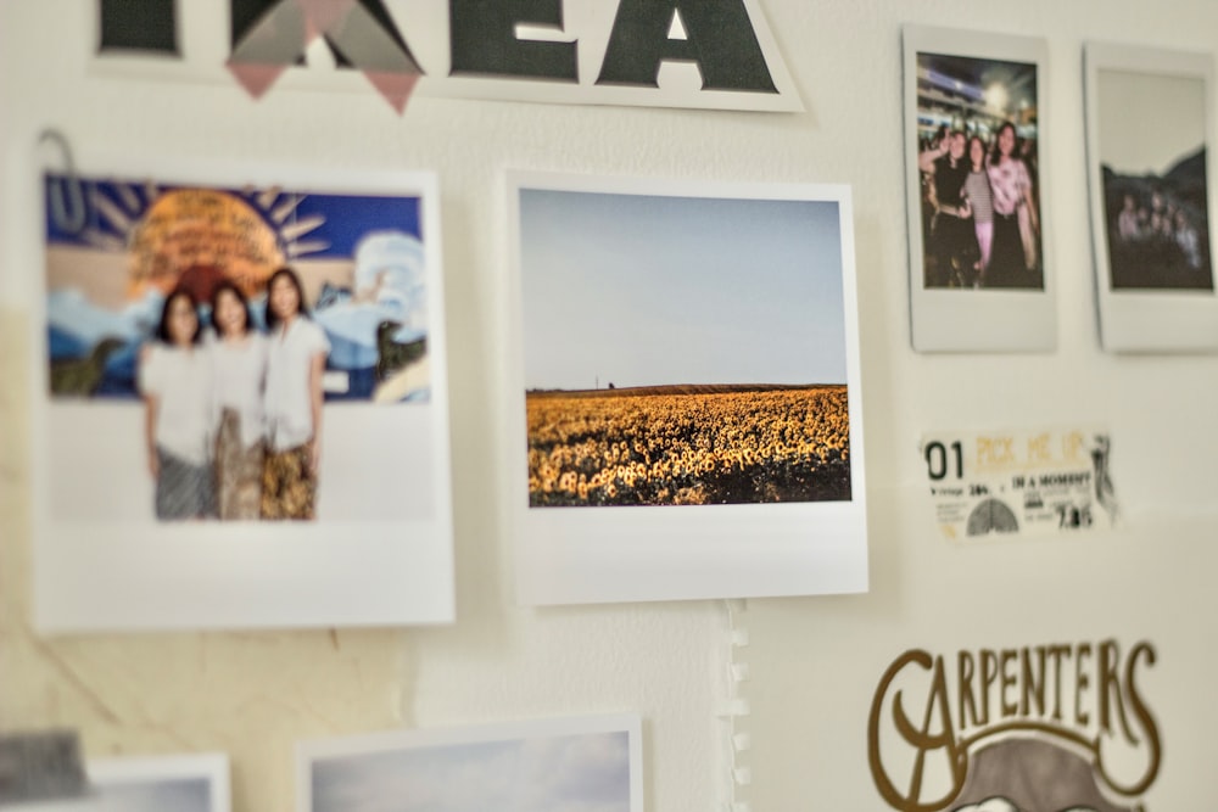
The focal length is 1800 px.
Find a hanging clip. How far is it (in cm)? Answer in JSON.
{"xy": [66, 189], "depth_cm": 40.8}
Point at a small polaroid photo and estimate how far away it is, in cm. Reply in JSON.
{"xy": [238, 397], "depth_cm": 41.5}
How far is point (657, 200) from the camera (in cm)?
45.0
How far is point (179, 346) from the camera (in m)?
0.412
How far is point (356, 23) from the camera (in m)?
0.430
